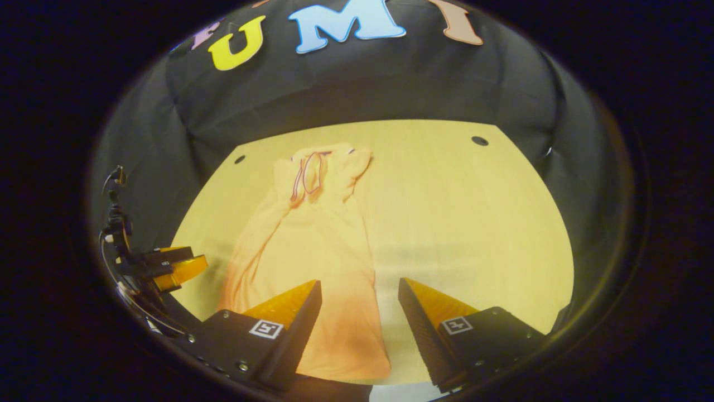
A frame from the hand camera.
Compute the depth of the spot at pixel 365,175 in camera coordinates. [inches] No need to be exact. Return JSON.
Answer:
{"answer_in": 15}
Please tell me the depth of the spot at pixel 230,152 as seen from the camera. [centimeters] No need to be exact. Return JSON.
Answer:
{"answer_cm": 71}
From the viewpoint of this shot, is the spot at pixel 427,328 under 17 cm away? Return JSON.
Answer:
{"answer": true}
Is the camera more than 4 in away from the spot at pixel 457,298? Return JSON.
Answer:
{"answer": true}
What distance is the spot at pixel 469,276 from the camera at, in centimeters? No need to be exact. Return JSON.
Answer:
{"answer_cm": 19}
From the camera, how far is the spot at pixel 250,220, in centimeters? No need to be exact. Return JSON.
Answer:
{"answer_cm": 31}
